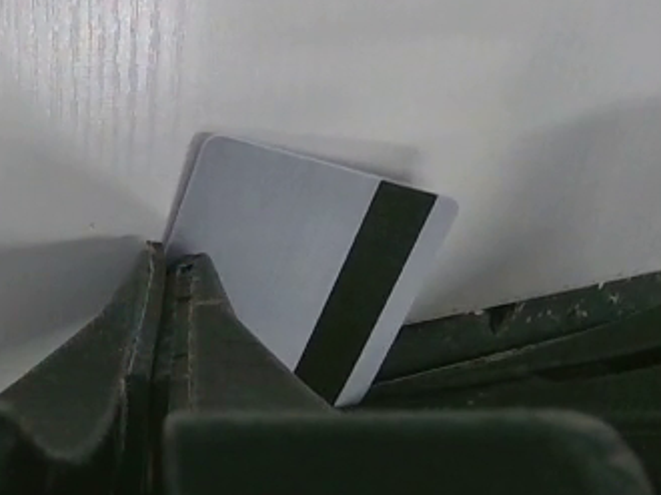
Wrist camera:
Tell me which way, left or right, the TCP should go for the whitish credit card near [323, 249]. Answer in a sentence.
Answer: In the photo, the whitish credit card near [323, 249] is found to the right of the gripper.
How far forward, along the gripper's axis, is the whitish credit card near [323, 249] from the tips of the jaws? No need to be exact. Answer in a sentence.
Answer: The approach-axis offset between the TCP and the whitish credit card near [323, 249] is 8 mm.
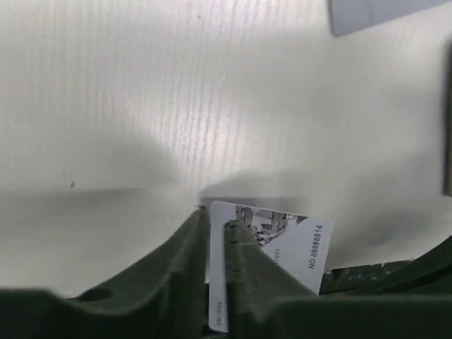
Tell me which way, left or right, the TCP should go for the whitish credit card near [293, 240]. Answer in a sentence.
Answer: In the photo, the whitish credit card near [293, 240] is found to the right of the gripper.
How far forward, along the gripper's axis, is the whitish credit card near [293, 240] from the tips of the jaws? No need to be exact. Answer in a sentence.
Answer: The approach-axis offset between the TCP and the whitish credit card near [293, 240] is 23 mm.
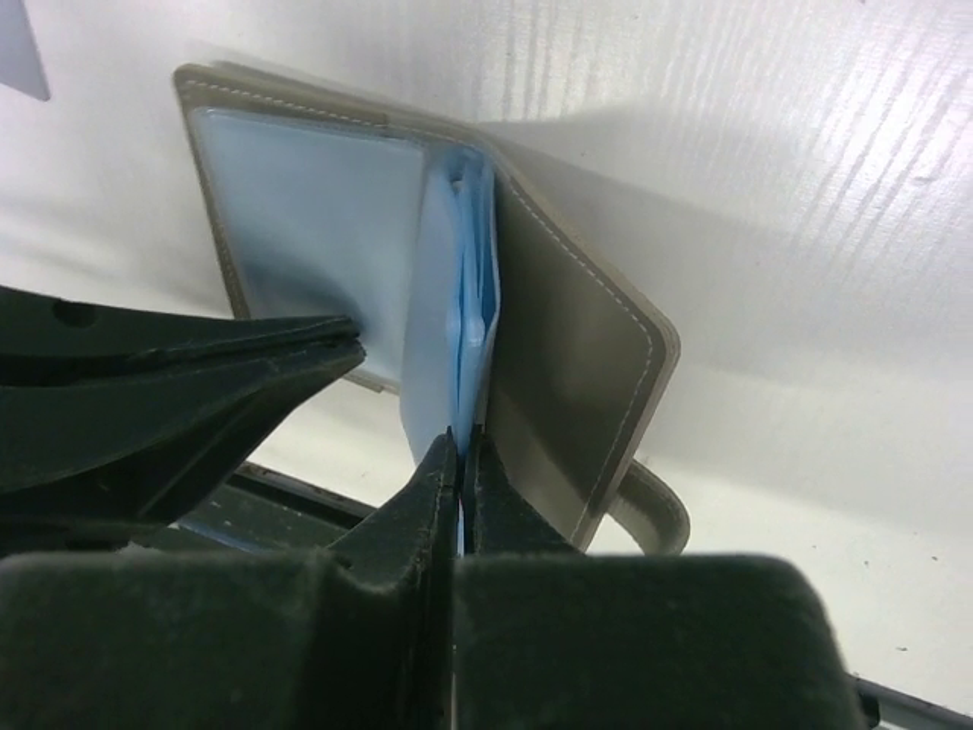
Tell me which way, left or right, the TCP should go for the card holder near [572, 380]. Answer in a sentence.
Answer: In the photo, the card holder near [572, 380] is found to the right of the gripper.
